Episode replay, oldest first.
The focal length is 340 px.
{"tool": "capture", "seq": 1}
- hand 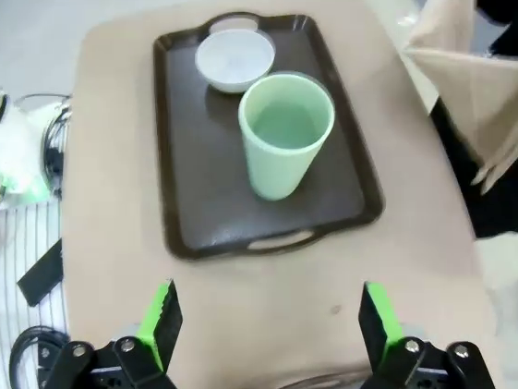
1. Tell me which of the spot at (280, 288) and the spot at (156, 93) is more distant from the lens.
The spot at (156, 93)
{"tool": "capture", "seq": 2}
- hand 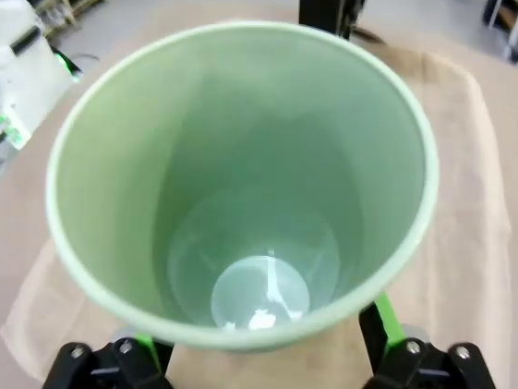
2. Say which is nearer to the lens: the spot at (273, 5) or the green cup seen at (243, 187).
The green cup seen at (243, 187)
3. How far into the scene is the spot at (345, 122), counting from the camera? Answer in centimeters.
9.3cm
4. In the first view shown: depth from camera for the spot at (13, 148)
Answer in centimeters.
51.5cm
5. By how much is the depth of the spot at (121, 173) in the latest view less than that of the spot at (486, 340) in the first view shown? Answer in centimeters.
29.1cm
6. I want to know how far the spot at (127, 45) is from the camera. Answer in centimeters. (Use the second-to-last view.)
54.6cm
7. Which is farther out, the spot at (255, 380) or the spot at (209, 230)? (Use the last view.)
The spot at (255, 380)
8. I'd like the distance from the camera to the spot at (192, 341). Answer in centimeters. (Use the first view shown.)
38.3cm
